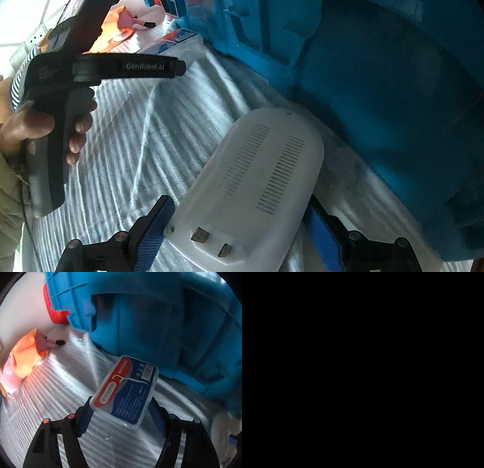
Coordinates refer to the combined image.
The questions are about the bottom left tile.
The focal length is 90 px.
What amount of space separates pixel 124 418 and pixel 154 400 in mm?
38

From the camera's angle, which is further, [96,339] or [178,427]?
[96,339]

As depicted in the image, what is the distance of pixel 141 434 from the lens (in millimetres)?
89

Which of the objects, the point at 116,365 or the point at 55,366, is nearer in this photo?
the point at 116,365

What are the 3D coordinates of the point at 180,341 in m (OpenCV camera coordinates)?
(0.062, -0.034, 0.078)

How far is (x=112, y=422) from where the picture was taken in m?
0.102

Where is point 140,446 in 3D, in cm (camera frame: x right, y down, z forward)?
(2.3, 8.6, 8.2)

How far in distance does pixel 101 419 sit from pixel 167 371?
10.9 cm

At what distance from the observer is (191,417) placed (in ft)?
0.297

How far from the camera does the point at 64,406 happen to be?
0.111m

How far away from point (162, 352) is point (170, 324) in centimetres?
3.8

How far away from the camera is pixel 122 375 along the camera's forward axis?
10.2 cm

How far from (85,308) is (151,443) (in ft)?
0.516

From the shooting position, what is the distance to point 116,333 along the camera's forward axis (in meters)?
0.115

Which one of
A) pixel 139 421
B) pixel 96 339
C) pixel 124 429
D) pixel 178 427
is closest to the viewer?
pixel 178 427

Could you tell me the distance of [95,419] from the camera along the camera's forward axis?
0.104 metres

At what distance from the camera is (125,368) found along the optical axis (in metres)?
0.107

